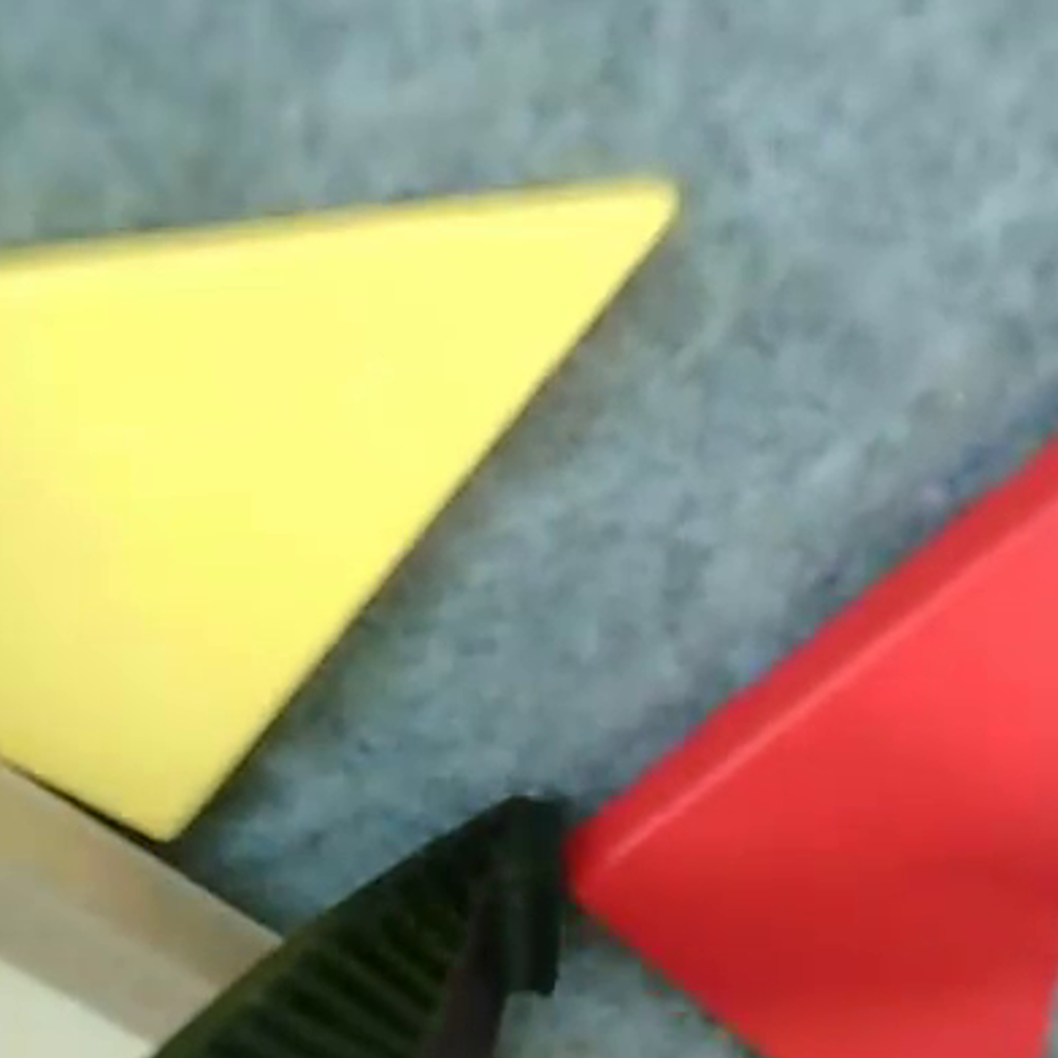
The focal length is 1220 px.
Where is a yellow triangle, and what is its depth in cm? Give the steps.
Location: (77, 499)
Edges: (182, 235), (248, 748)
Apparent size = sqrt((248 - 182)^2 + (748 - 235)^2) = 517 px
Real size: about 4.0 cm
Distance = focal length * real size / apparent size = 1220 * 4.0 / 517 = 9.4 cm
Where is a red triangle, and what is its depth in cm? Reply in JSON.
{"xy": [853, 864], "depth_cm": 10.5}
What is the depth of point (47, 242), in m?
0.089
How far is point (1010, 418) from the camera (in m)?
0.099
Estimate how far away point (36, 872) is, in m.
0.099
